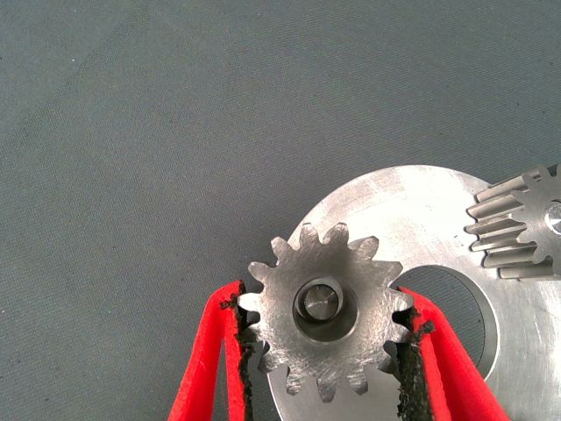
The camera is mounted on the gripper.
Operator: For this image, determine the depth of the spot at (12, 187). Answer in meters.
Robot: Approximately 0.126m.
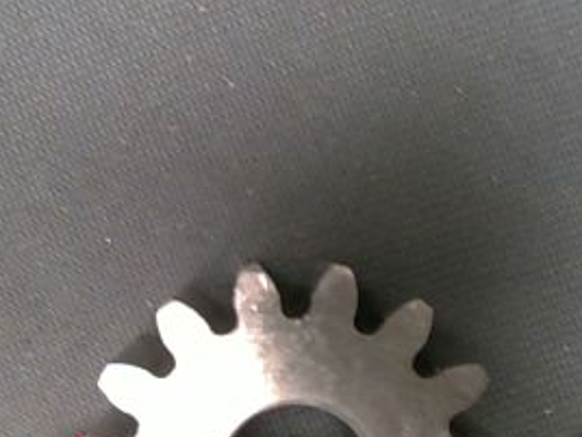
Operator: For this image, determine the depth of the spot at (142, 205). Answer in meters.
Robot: Approximately 0.100m.
